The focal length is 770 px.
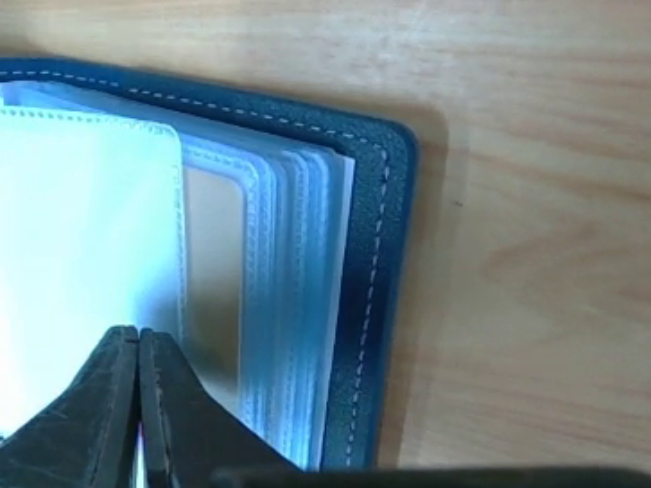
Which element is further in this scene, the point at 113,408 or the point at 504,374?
the point at 504,374

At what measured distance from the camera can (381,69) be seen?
12.3cm

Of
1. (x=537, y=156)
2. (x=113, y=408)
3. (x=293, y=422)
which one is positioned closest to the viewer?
(x=113, y=408)

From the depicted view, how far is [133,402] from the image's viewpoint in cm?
11.0

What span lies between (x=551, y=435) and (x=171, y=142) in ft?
0.257

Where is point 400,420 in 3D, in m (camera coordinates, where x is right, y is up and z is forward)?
(0.013, -0.032, 0.146)

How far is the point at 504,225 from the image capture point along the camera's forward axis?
0.406 ft

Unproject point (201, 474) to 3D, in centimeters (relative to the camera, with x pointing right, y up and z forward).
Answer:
(-1.3, -2.4, 7.7)

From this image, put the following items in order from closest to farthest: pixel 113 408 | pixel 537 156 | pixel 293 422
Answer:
pixel 113 408 < pixel 537 156 < pixel 293 422

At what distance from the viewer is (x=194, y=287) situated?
5.58 inches

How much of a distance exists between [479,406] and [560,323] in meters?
0.021

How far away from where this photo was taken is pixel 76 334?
6.23 inches

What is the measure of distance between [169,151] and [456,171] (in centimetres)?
4.8

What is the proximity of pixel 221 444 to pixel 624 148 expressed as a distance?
0.066 meters

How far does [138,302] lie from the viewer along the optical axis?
5.83 inches

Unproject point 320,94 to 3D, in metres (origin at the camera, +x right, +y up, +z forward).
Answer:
(-0.002, 0.024, 0.129)

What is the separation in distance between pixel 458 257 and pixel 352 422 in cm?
3.5

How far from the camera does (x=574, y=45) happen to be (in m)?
0.110

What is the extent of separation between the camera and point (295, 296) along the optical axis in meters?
0.135

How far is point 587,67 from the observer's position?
11.1cm

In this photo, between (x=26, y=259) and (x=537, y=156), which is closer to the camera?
(x=537, y=156)

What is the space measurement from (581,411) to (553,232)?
3.0 centimetres

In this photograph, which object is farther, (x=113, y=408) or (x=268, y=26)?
(x=268, y=26)
